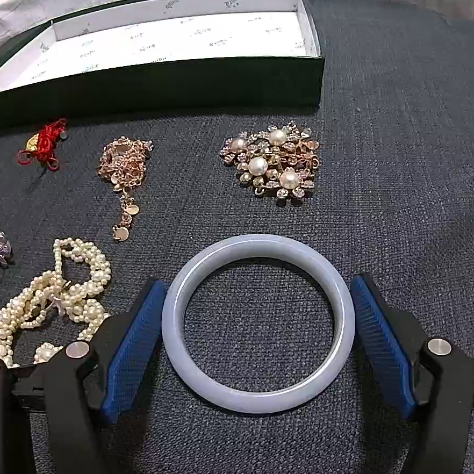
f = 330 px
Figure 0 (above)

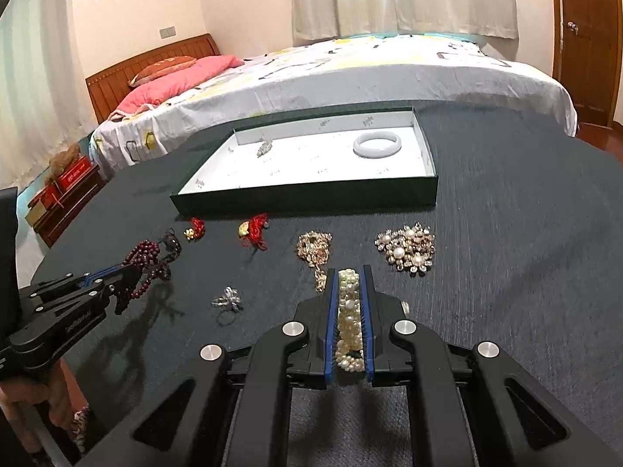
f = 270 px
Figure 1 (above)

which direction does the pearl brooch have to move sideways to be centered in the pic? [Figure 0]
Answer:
right
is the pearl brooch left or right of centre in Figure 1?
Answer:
right
